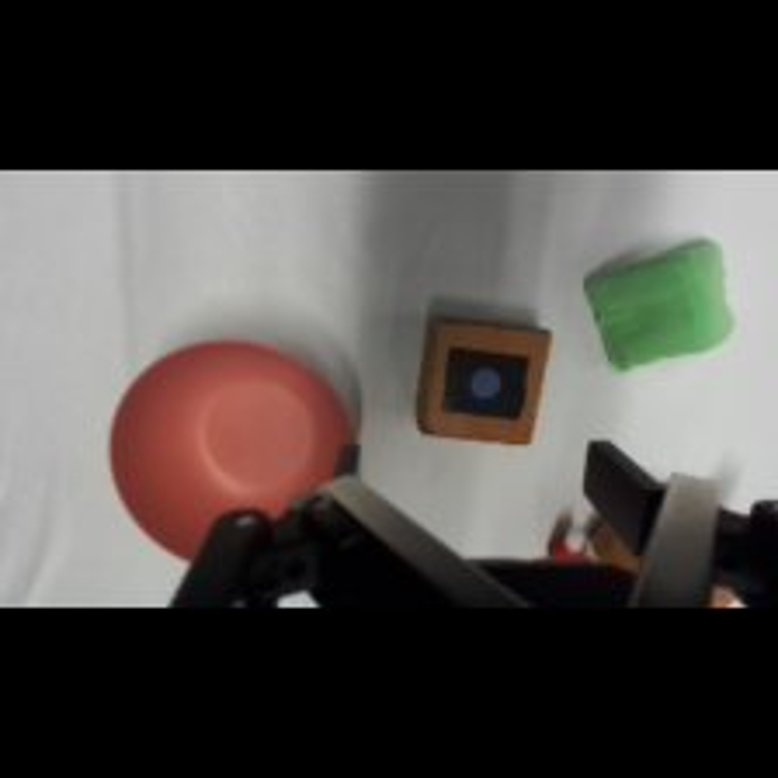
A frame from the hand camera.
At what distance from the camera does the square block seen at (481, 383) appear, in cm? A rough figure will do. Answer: ~31 cm
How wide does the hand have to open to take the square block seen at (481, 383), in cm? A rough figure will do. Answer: ~9 cm
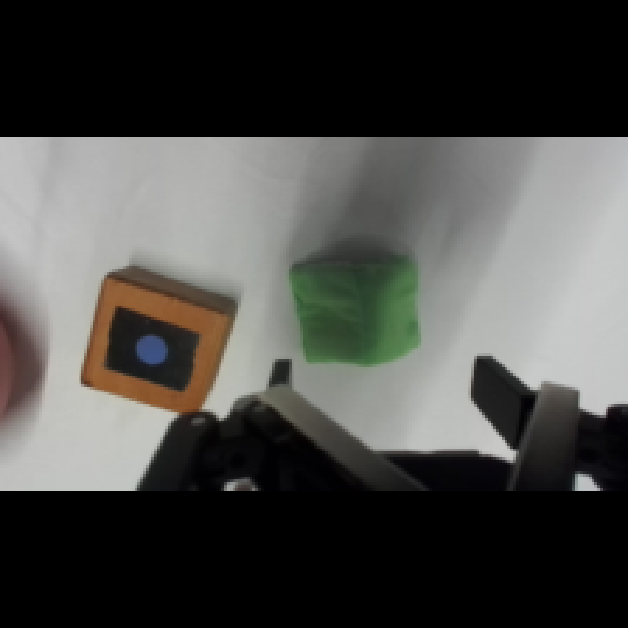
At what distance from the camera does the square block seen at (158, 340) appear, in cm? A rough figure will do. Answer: ~24 cm
